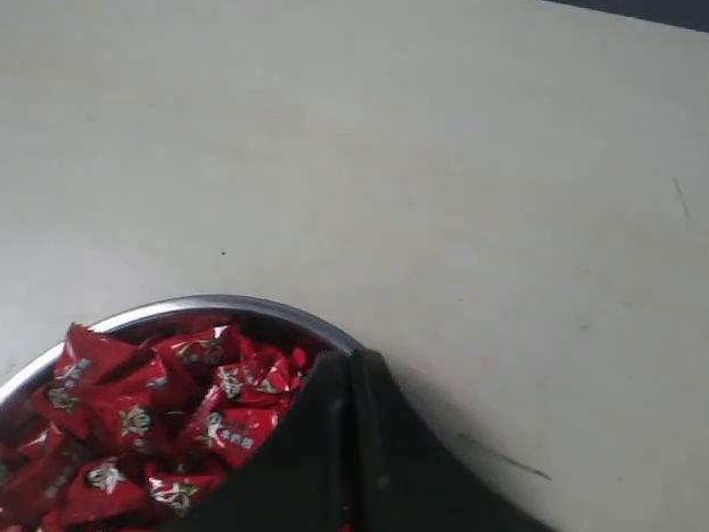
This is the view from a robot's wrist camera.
Input: I'd like the distance from the camera to the spot at pixel (532,144). Answer in centimeters. Digits only.
Output: 32.6
Input: Is the spot at pixel (638,25) at a shallower depth than the spot at pixel (577,419)? Write 1 for yes and 0 for no.
Output: 0
Input: From the camera's point of view, which is nearer: the spot at pixel (394,426) or the spot at pixel (247,191)?
Output: spot at pixel (394,426)
Input: How distant is the spot at pixel (38,134) from the spot at pixel (247,191), in centimeters? Digits only.
Output: 16.1
Input: How far back from the lens is the spot at pixel (38,134), in centimeters? Digits only.
Output: 37.6
Input: what depth is the spot at pixel (645,210) at
Answer in centimeters. Digits only.
Output: 29.8
Input: Measure the spot at pixel (394,426) to the spot at pixel (532,144), straight line. Answer in centimeters. Digits only.
Output: 27.7
Input: Say how far the spot at pixel (645,210) is from the spot at pixel (638,25). Answer in centimeters. Digits only.
Output: 14.2
